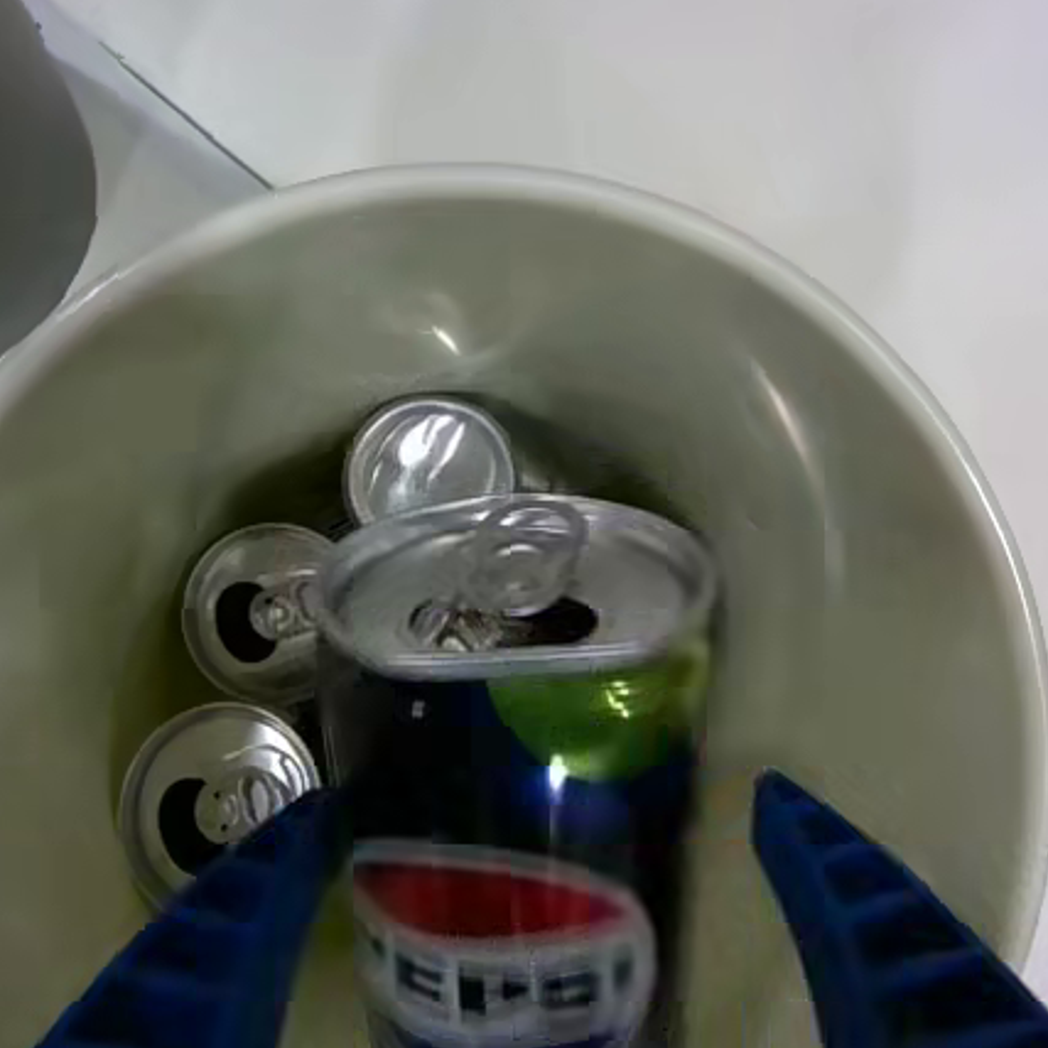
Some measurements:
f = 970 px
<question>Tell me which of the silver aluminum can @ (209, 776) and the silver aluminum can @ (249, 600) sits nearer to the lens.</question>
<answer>It's the silver aluminum can @ (209, 776).</answer>
